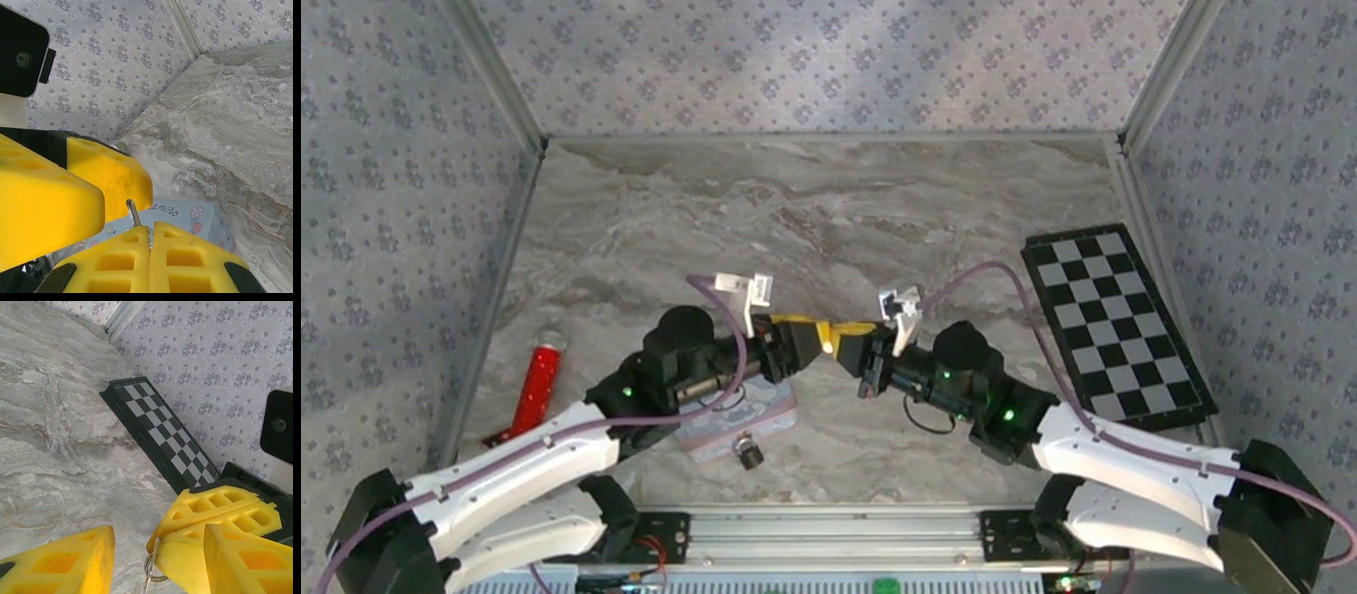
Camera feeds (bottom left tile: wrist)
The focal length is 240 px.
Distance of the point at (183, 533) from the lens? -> Roughly 104 millimeters.
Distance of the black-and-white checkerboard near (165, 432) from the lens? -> Roughly 572 millimeters.
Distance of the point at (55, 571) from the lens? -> Roughly 72 millimeters.
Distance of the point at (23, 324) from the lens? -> Roughly 496 millimeters.
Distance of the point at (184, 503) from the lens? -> Roughly 124 millimeters.
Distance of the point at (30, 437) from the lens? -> Roughly 358 millimeters.
